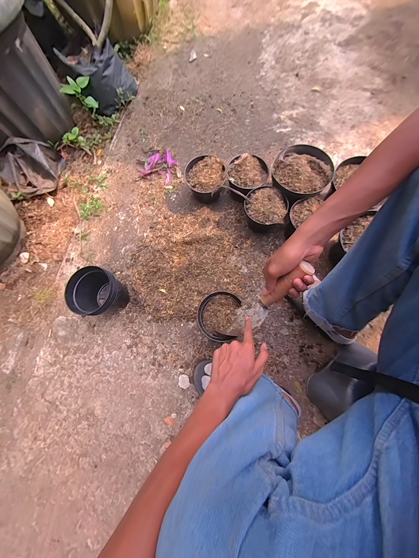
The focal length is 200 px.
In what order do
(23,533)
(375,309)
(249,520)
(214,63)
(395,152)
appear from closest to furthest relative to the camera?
(249,520), (395,152), (375,309), (23,533), (214,63)

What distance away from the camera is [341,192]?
276 millimetres

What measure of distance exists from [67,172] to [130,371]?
812 mm

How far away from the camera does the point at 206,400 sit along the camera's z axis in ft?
1.018

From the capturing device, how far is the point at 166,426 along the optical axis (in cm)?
54.5

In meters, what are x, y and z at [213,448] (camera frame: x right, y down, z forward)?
(0.004, 0.185, 0.214)

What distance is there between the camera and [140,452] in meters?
0.535

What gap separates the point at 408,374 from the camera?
311 millimetres

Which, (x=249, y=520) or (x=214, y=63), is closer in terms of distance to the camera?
(x=249, y=520)

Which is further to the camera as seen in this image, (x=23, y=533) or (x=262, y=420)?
(x=23, y=533)

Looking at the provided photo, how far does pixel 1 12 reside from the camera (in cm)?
49.9

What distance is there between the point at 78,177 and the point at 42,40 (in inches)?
27.94

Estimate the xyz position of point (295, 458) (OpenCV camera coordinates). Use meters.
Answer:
(0.085, 0.178, 0.194)

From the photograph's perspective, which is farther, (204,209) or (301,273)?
(204,209)

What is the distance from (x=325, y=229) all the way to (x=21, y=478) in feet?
3.110

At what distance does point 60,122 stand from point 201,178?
2.097 feet

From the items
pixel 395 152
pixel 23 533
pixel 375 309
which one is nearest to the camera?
pixel 395 152

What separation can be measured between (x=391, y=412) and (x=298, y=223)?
0.466 m

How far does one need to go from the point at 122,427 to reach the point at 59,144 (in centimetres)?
105.9

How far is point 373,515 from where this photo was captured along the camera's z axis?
0.553 ft

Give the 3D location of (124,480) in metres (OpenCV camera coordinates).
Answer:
(-0.227, 0.538, 0.523)

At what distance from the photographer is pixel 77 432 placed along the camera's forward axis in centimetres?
55.2

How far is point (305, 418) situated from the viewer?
1.775ft
